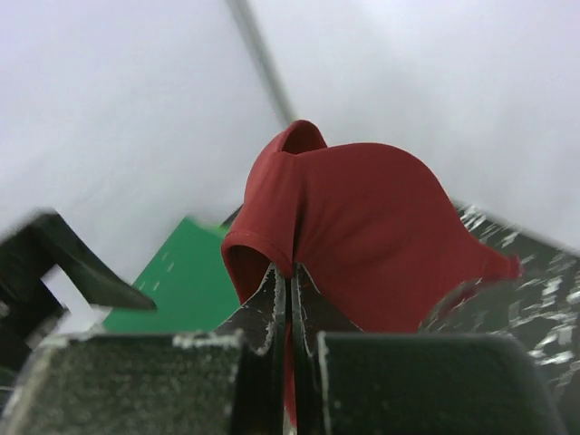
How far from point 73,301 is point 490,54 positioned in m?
0.952

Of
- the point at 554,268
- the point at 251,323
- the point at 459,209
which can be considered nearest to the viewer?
the point at 251,323

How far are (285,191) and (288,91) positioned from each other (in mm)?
836

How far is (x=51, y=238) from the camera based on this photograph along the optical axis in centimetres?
28.5

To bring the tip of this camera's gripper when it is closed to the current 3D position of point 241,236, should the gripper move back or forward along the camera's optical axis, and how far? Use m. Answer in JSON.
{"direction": "back", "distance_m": 0.020}

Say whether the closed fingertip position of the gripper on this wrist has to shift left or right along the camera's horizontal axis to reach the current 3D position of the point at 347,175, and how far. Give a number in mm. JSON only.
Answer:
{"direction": "right", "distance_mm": 27}

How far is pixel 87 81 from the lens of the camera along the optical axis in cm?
65.6

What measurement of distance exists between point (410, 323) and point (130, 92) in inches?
28.73

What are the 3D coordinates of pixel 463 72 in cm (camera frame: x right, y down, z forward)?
(25.2, -22.1, 52.1)

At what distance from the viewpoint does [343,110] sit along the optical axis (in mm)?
809

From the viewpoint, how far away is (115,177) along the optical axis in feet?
2.502

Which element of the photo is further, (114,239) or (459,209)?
(114,239)

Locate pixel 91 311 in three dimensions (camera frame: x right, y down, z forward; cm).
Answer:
(-49.9, 22.1, 86.6)

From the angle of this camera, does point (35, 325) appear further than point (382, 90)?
No

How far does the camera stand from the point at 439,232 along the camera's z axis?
0.610 ft

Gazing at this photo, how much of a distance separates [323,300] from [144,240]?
0.859m

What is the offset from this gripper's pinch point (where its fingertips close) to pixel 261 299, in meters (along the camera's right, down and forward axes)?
(-0.007, 0.002, -0.051)

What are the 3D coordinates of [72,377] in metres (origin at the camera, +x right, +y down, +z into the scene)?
(-0.020, 0.014, 0.031)

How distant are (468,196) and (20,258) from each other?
724 millimetres

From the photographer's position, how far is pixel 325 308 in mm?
92

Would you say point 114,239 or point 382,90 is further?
point 114,239

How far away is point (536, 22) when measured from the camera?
40.8 centimetres

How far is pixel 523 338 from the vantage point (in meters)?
0.557

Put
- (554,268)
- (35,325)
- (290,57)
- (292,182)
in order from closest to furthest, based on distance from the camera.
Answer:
(292,182) → (35,325) → (554,268) → (290,57)

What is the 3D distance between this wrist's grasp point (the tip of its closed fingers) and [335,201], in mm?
39

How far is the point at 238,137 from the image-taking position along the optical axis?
922mm

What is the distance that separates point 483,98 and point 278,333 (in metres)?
0.576
